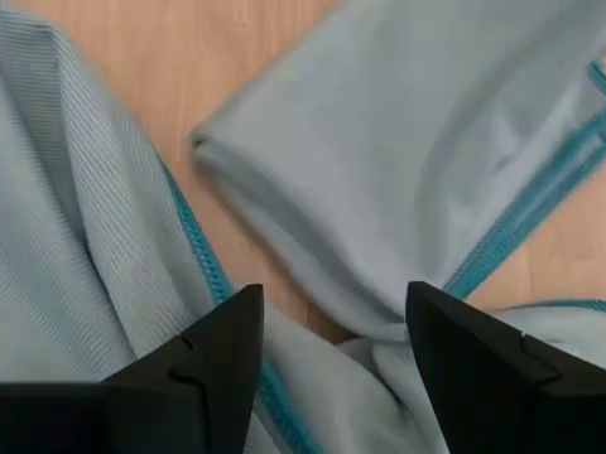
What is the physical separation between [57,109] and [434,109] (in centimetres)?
13.7

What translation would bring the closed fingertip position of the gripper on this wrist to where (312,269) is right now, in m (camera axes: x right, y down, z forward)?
(-0.005, -0.005, 0.032)

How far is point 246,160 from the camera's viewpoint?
5.45 inches

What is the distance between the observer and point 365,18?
16.8cm

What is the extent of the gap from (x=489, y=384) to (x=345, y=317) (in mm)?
73

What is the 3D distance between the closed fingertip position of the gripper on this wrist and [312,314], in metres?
0.035

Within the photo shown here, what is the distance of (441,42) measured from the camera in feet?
0.580

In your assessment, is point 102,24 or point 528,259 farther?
point 528,259

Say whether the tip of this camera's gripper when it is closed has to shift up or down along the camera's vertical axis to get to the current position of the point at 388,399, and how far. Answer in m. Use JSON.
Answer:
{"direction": "down", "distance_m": 0.034}

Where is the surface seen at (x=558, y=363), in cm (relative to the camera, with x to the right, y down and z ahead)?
(4.0, 2.1, 6.4)

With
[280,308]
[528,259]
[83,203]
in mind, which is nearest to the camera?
[83,203]

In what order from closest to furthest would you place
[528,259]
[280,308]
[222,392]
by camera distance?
[222,392] → [280,308] → [528,259]

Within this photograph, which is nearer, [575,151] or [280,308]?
[280,308]

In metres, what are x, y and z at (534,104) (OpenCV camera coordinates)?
(0.100, -0.053, 0.178)

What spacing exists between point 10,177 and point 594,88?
0.243 meters

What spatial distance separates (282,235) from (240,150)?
0.105ft

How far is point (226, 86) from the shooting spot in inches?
5.97

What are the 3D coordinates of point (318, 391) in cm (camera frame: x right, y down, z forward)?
(0.4, 4.8, 11.7)

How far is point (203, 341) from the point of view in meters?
0.071

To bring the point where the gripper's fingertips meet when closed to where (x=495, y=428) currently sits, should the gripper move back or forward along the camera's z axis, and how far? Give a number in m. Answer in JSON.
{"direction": "back", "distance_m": 0.041}

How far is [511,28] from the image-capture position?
18.7 cm

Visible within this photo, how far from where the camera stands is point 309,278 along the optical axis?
0.462 feet

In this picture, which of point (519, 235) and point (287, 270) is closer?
point (287, 270)

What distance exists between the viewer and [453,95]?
0.565ft

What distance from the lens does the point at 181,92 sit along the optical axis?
146mm

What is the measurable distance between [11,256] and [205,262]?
53 millimetres

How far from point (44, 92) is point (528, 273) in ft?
0.613
